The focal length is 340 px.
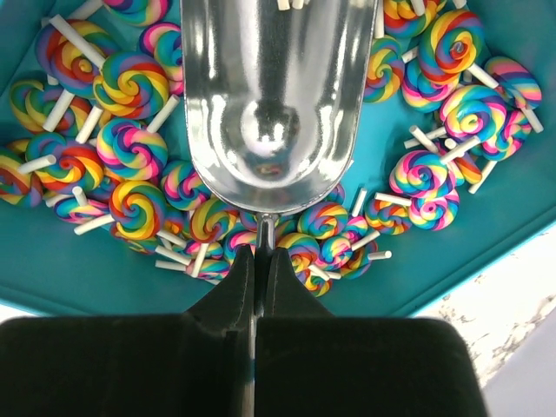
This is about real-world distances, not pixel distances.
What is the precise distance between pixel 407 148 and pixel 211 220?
104 mm

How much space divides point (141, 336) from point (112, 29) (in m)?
0.125

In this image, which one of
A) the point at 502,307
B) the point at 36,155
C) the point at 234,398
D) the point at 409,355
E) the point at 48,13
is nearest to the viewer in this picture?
the point at 409,355

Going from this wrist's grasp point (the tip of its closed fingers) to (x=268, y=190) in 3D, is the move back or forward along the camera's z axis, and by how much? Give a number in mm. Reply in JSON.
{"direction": "back", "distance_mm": 27}

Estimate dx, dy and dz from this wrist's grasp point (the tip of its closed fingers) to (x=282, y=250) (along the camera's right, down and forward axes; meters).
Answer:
(0.007, -0.003, -0.010)

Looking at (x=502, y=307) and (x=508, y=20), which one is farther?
(x=502, y=307)

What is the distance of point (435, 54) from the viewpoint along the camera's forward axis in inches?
5.63

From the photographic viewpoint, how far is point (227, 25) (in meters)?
0.101

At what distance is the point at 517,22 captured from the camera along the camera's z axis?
0.449 feet

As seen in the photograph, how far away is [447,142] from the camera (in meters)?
0.163

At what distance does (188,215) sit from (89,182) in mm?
43

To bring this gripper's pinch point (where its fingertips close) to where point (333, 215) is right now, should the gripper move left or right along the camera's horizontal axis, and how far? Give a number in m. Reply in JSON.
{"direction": "right", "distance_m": 0.033}

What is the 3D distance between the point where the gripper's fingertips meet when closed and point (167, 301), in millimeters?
54

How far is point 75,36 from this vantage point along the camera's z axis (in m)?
0.117

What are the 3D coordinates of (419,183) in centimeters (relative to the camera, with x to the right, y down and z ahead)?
(6.8, -1.3, 16.7)

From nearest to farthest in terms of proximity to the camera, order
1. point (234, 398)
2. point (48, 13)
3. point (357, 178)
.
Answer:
point (234, 398) < point (48, 13) < point (357, 178)

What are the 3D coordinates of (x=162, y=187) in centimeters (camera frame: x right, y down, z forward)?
(-5.2, -1.0, 15.1)

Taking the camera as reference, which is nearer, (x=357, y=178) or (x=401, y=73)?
(x=401, y=73)

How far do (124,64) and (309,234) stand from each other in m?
0.111

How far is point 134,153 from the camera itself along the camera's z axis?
0.455ft

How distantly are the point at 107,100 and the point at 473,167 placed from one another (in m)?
0.167

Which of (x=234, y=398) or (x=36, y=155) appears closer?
(x=234, y=398)

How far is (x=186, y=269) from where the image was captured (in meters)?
0.169

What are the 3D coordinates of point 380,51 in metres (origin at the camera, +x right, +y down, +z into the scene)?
(0.041, -0.065, 0.138)

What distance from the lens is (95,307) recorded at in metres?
0.135

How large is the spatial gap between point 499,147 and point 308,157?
0.348 ft

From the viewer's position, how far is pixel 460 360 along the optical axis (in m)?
0.032
